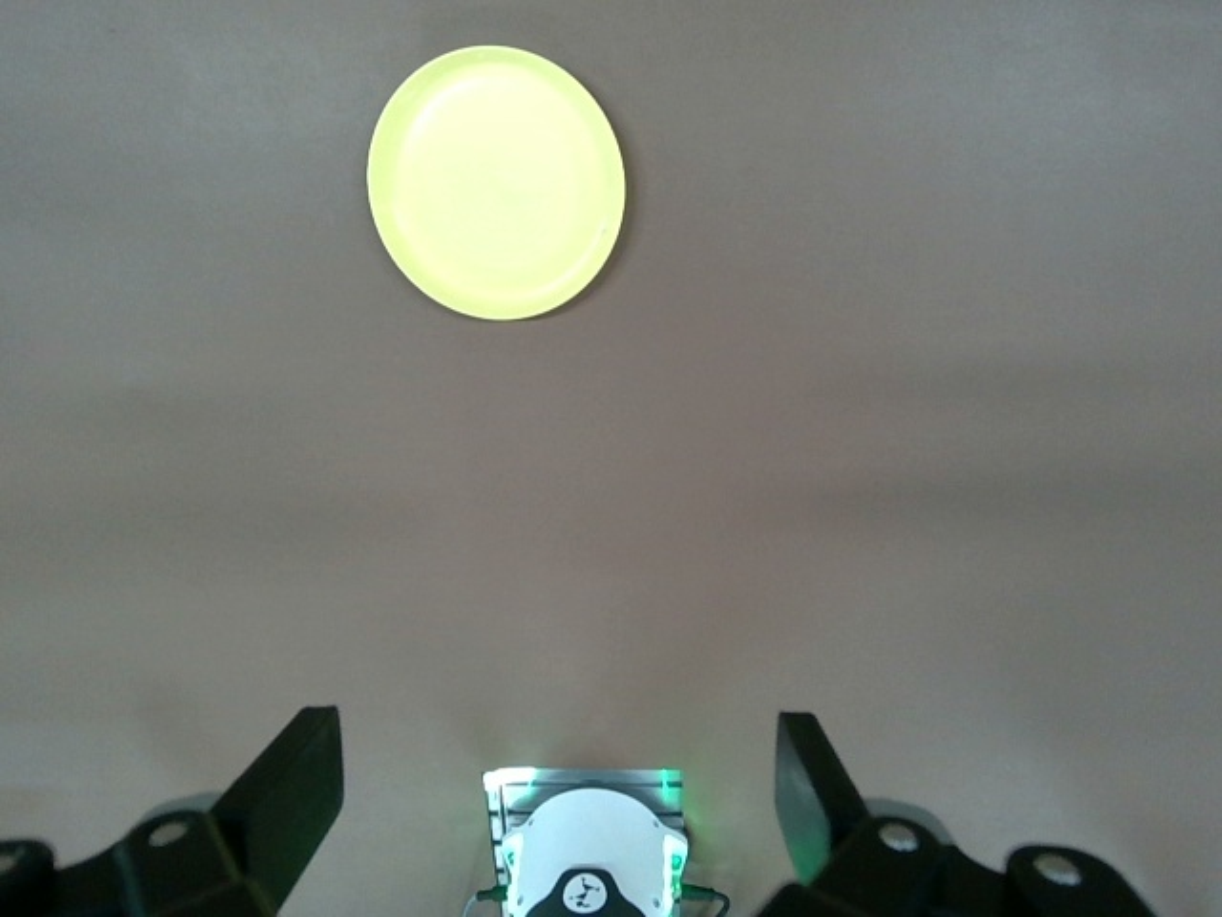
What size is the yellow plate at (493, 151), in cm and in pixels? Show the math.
True size ≈ 18.6 cm
Edges: (497, 46), (497, 319)
Size in pixels = 319 - 46 = 273 px
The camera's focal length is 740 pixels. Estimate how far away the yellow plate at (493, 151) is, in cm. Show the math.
Distance from the camera = focal length × true size / size in pixels = 740 × 18.6 / 273 = 50.4 cm
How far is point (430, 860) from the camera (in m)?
0.766
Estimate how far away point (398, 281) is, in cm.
56.7
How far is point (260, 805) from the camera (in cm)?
11.5
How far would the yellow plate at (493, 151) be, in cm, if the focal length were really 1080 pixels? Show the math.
Distance from the camera = focal length × true size / size in pixels = 1080 × 18.6 / 273 = 73.6 cm
